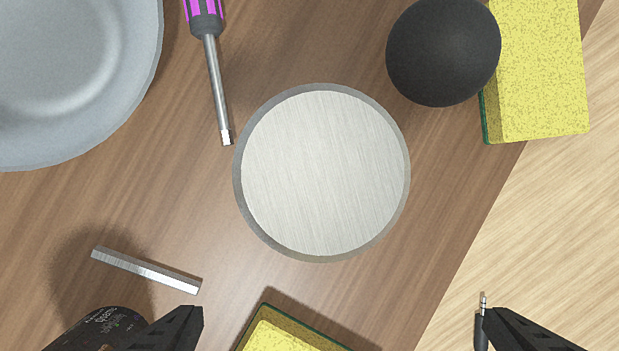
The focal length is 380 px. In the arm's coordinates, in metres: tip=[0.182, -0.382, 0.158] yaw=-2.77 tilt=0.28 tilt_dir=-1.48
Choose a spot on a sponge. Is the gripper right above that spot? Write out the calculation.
Sponge: pixel (535, 73)
Where the gripper would land: (302, 226)
Gap right in the image ≈ 0.146 m
Gap up in the image ≈ 0.103 m
Image right, in the arm's axes = (cos(yaw), sin(yaw)) = (cos(-2.77), sin(-2.77)) = (-0.932, -0.363)
Image up, in the arm's axes = (-sin(yaw), cos(yaw)) = (0.363, -0.932)
Move = gap right * image right + gap up * image up = 0.146 * (-0.932, -0.363) + 0.103 * (0.363, -0.932) = (-0.099, -0.149) m
Goal = tip + move = (0.182, -0.382) + (-0.099, -0.149) = (0.083, -0.531) m
Length of the move = sqrt((-0.099)^2 + (-0.149)^2) = 0.179 m
Lined up (within 0.02 m)? 0.179 >= 0.02, so no
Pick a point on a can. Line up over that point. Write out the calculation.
Can: pixel (321, 172)
Where the gripper would land: (302, 226)
Gap right in the image ≈ -0.001 m
Gap up in the image ≈ 0.038 m
Image right, in the arm's axes = (cos(yaw), sin(yaw)) = (cos(-2.77), sin(-2.77)) = (-0.932, -0.363)
Image up, in the arm's axes = (-sin(yaw), cos(yaw)) = (0.363, -0.932)
Move = gap right * image right + gap up * image up = -0.001 * (-0.932, -0.363) + 0.038 * (0.363, -0.932) = (0.015, -0.035) m
Goal = tip + move = (0.182, -0.382) + (0.015, -0.035) = (0.197, -0.417) m
Length of the move = sqrt(0.015^2 + (-0.035)^2) = 0.038 m
Lined up before moving (within 0.02 m)? 0.038 >= 0.02, so no
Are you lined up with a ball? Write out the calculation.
Ball: pixel (443, 51)
Where the gripper would land: (302, 226)
Gap right in the image ≈ 0.069 m
Gap up in the image ≈ 0.103 m
Image right, in the arm's axes = (cos(yaw), sin(yaw)) = (cos(-2.77), sin(-2.77)) = (-0.932, -0.363)
Image up, in the arm's axes = (-sin(yaw), cos(yaw)) = (0.363, -0.932)
Move = gap right * image right + gap up * image up = 0.069 * (-0.932, -0.363) + 0.103 * (0.363, -0.932) = (-0.027, -0.121) m
Goal = tip + move = (0.182, -0.382) + (-0.027, -0.121) = (0.155, -0.503) m
Length of the move = sqrt((-0.027)^2 + (-0.121)^2) = 0.124 m
Lined up (within 0.02 m)? 0.124 >= 0.02, so no
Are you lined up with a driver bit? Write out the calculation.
Driver bit: pixel (146, 270)
Where the gripper would land: (302, 226)
Gap right in the image ≈ -0.102 m
Gap up in the image ≈ -0.027 m
Image right, in the arm's axes = (cos(yaw), sin(yaw)) = (cos(-2.77), sin(-2.77)) = (-0.932, -0.363)
Image up, in the arm's axes = (-sin(yaw), cos(yaw)) = (0.363, -0.932)
Move = gap right * image right + gap up * image up = -0.102 * (-0.932, -0.363) + (-0.027) * (0.363, -0.932) = (0.085, 0.062) m
Goal = tip + move = (0.182, -0.382) + (0.085, 0.062) = (0.267, -0.320) m
Length of the move = sqrt(0.085^2 + 0.062^2) = 0.105 m
Lined up (within 0.02 m)? 0.105 >= 0.02, so no
